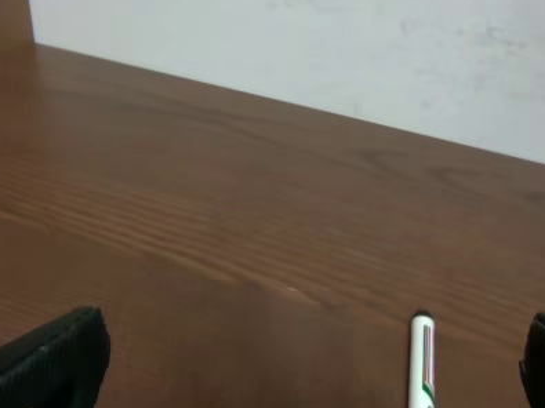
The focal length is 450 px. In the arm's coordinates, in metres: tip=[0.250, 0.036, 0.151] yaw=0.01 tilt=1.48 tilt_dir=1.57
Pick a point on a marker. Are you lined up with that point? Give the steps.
Marker: at (421, 383)
Where the gripper would land, going straight down: below the picture
Offset right in the picture ≈ 0.092 m
Offset up in the picture ≈ 0.099 m
Picture right, in the arm's axes = (cos(yaw), sin(yaw)) = (cos(0.01), sin(0.01)) = (1.000, 0.010)
Picture up, in the arm's axes = (-sin(yaw), cos(yaw)) = (-0.010, 1.000)
Move = offset right × picture right + offset up × picture up = 0.092 × (1.000, 0.010) + 0.099 × (-0.010, 1.000) = (0.091, 0.100) m
Goal = tip + move = (0.250, 0.036) + (0.091, 0.100) = (0.341, 0.136) m
Length of the move = √(0.091² + 0.100²) = 0.135 m
Lined up (within 0.02 m)? 0.135 ≥ 0.02, so no
